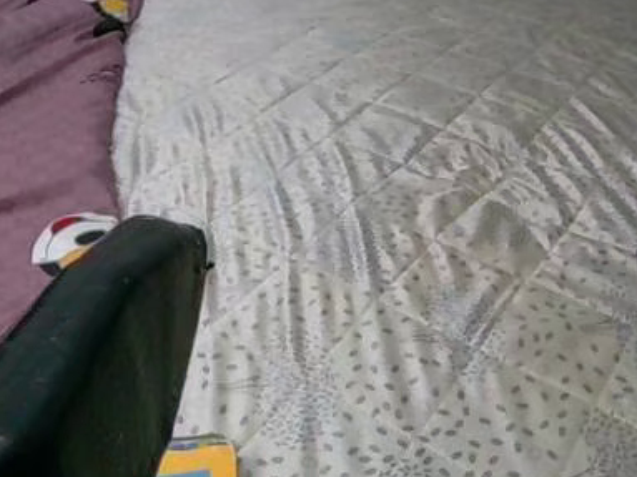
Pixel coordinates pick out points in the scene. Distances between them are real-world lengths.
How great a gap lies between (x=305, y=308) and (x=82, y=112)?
0.36 metres

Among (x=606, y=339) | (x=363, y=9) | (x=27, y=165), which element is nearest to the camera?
(x=606, y=339)

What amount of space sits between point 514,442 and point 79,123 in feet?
1.75

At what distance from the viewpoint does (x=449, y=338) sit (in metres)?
0.53

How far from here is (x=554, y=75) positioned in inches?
33.90

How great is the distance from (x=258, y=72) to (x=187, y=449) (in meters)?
0.54

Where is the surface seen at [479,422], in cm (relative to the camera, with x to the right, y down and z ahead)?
(11.4, 13.0, 47.8)

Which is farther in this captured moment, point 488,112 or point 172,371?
point 488,112

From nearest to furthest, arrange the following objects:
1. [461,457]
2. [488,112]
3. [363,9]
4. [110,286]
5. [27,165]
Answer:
1. [110,286]
2. [461,457]
3. [27,165]
4. [488,112]
5. [363,9]

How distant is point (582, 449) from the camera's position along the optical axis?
0.46 metres

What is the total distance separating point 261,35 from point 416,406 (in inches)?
24.26

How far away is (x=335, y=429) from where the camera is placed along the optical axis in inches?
18.85

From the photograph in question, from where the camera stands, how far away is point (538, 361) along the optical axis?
516mm

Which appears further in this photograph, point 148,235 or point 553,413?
point 553,413

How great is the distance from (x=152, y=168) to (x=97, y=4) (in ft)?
1.11

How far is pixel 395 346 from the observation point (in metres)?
0.53

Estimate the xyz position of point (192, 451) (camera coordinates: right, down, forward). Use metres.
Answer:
(-0.078, 0.133, 0.442)

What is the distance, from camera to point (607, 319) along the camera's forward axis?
0.55 m

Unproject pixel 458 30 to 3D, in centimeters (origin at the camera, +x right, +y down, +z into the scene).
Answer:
(20.5, -30.3, 96.1)

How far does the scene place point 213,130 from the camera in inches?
29.77

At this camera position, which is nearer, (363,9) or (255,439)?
(255,439)

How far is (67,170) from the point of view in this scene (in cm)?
66.1

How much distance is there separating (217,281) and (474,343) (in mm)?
220
